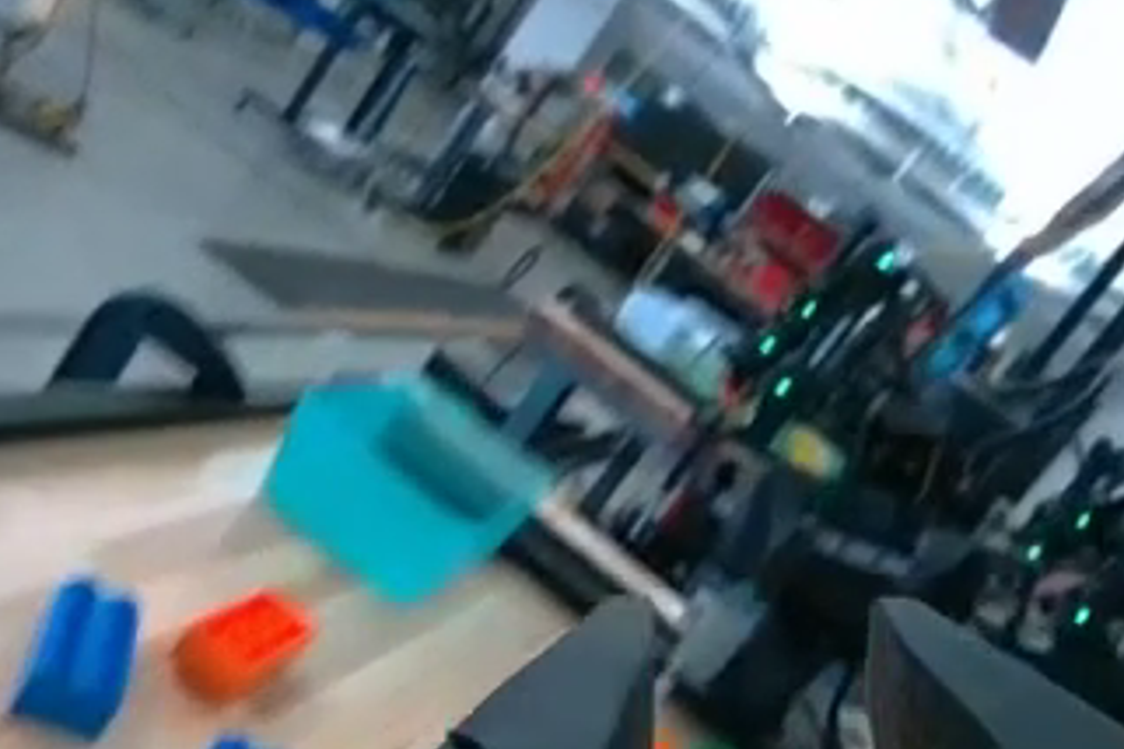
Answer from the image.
Compared with the left side of the image, does the right side show less or more of the red-orange block at (243,638)?
=> less
If this photo were rotated 180 degrees, would the red-orange block at (243,638) end up right of centre?
=> yes
Where would the blue brick at (75,687) land, bottom or top, once the image is given a quarter-turn clockwise?
=> top
